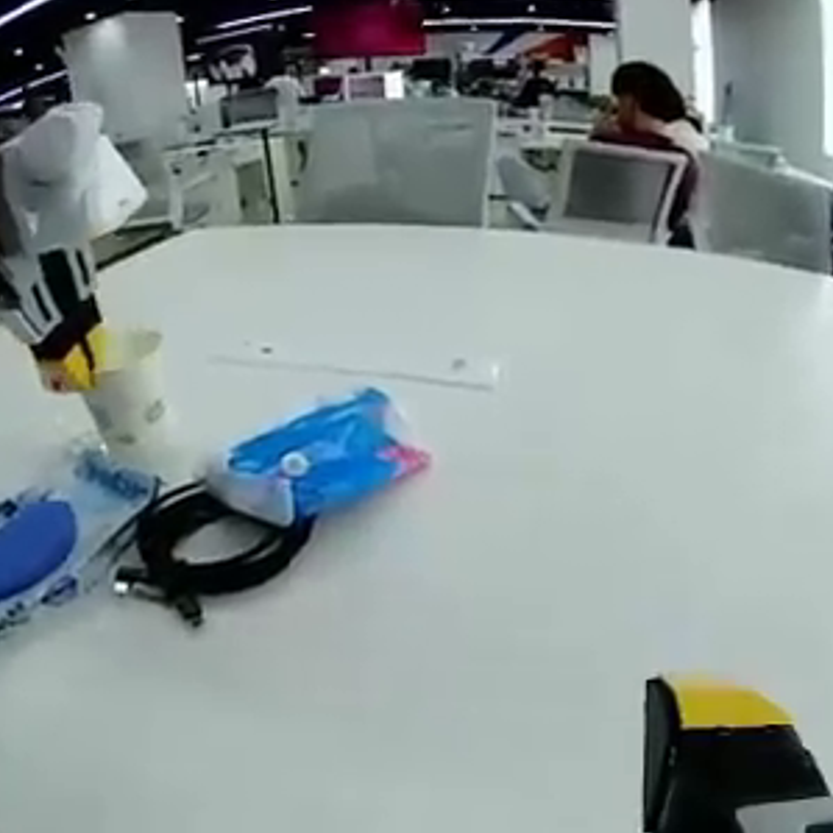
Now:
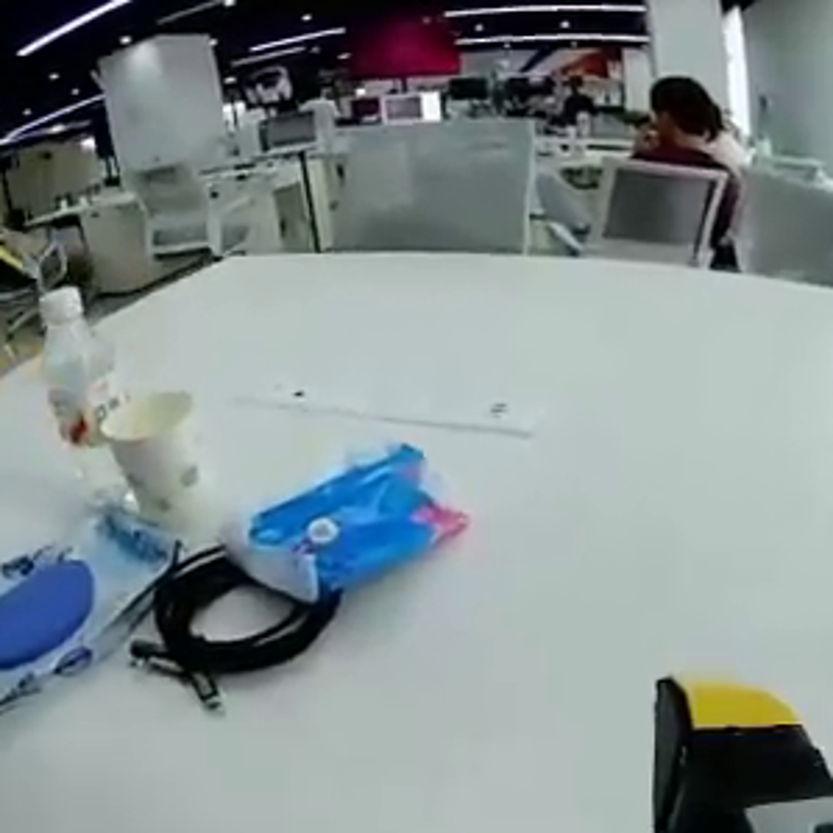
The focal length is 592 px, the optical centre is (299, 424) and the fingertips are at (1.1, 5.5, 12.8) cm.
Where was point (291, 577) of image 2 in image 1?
[267, 503]
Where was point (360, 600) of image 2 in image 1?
[332, 525]
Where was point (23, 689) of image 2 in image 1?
[12, 618]
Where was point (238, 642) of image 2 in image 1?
[218, 563]
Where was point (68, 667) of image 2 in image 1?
[54, 596]
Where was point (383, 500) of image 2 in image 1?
[350, 438]
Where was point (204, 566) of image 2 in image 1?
[184, 501]
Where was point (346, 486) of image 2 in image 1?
[317, 422]
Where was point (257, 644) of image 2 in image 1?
[237, 566]
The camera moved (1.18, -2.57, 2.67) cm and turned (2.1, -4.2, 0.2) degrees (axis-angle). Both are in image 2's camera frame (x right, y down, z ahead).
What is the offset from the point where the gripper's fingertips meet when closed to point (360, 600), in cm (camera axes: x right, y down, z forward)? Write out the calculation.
Match in image 1: (332, 525)
Lens distortion: too large to triangulate
Depth ≈ 34.6 cm
Right of the camera ≈ 3.7 cm
Down from the camera ≈ 10.6 cm
Offset = (right, down, depth) − fingertips = (3.7, 10.6, 34.6) − (1.1, 5.5, 12.8) = (2.6, 5.1, 21.8) cm
Between the fingers? no
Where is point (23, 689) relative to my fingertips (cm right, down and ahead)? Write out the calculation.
Match in image 1: (12, 618)
Lens distortion: too large to triangulate
Depth ≈ 29.6 cm
Right of the camera ≈ -16.3 cm
Down from the camera ≈ 15.6 cm
Offset = (right, down, depth) − fingertips = (-16.3, 15.6, 29.6) − (1.1, 5.5, 12.8) = (-17.4, 10.1, 16.8) cm
Between the fingers? no
